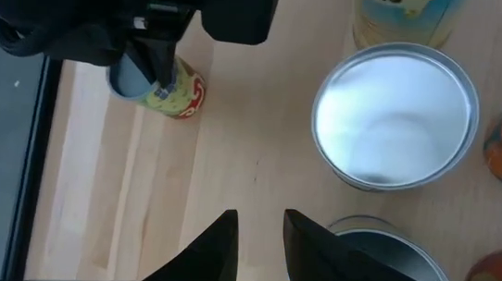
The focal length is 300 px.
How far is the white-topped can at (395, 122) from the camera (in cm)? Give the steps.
Physical size ≈ 6.8 cm
Endpoints: (386, 43), (404, 188)
Apparent size = √((404 - 386)² + (188 - 43)²) = 146 px
Distance from the camera = focal length × physical size / apparent size = 300 × 6.8 / 146 = 14.0 cm
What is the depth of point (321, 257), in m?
0.070
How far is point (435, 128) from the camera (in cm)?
13.1
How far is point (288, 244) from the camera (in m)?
0.095
